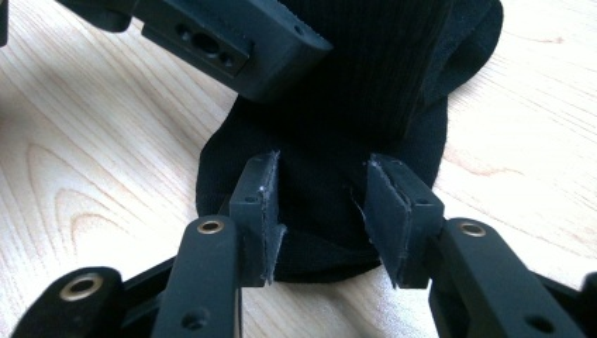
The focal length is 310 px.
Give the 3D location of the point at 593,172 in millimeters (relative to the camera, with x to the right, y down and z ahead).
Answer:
(116, 1, 119)

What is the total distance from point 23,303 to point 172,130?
0.076 m

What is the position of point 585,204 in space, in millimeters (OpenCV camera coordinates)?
(106, 13, 112)

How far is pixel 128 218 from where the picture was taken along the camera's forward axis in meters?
0.111

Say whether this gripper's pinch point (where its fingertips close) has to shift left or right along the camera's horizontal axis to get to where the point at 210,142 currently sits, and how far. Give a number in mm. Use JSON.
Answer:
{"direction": "left", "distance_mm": 42}

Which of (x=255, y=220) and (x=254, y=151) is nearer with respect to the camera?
(x=255, y=220)

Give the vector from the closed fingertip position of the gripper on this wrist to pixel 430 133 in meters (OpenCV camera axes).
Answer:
(0.041, -0.020, 0.002)

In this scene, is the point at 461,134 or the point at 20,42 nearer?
the point at 461,134

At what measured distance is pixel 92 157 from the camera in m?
0.125

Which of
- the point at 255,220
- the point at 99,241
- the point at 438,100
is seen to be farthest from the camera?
the point at 438,100

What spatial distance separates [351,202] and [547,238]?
0.234 ft

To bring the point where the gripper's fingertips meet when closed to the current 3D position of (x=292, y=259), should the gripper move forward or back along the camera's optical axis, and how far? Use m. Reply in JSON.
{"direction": "back", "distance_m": 0.021}

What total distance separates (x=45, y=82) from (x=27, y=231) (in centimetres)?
8.1

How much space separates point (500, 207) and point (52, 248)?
0.525 ft

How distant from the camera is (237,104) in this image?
12.1cm

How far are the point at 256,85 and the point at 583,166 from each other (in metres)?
0.132

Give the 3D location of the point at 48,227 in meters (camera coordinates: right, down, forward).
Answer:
(-0.090, 0.021, 0.109)

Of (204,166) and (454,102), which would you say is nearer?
(204,166)

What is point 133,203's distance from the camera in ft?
0.374

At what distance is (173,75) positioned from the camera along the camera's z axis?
15.0 centimetres

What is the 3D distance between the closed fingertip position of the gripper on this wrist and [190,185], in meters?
0.050

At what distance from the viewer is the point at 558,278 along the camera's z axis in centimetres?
9.9

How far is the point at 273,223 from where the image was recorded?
0.081 m

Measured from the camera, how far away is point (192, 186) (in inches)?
4.49

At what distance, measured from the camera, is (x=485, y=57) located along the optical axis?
5.27 inches

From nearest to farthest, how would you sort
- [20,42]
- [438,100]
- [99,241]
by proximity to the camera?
1. [99,241]
2. [438,100]
3. [20,42]

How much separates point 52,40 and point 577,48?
27.9cm
